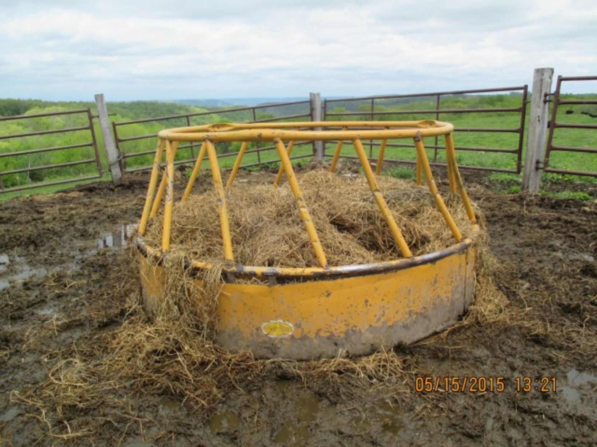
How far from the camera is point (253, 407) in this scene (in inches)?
103

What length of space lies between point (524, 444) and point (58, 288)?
12.7 feet

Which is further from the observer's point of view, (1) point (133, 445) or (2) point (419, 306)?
(2) point (419, 306)

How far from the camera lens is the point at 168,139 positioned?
10.3ft

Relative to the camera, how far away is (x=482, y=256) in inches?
148

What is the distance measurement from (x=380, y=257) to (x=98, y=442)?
1.98 metres

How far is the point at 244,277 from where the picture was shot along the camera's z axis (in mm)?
2922

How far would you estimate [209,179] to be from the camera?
9000mm

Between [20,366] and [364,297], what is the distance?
226cm

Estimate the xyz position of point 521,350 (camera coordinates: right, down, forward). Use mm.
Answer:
(1418, 809, 3078)

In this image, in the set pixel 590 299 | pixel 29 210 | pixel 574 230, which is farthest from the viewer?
pixel 29 210

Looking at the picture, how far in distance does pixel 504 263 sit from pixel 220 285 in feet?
9.41

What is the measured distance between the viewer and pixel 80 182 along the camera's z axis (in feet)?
33.3

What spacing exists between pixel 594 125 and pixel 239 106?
23.9ft

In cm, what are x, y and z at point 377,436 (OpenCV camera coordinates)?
(39, 106, 241)

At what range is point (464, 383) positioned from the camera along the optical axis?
9.09 feet

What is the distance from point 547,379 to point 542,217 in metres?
3.43

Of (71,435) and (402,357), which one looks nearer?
(71,435)

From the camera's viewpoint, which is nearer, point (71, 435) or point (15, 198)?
point (71, 435)

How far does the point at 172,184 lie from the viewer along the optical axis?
3.11 metres

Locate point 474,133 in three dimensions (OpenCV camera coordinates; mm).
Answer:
(6130, -3149, 16828)

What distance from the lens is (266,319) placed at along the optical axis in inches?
115

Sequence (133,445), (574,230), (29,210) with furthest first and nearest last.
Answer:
1. (29,210)
2. (574,230)
3. (133,445)
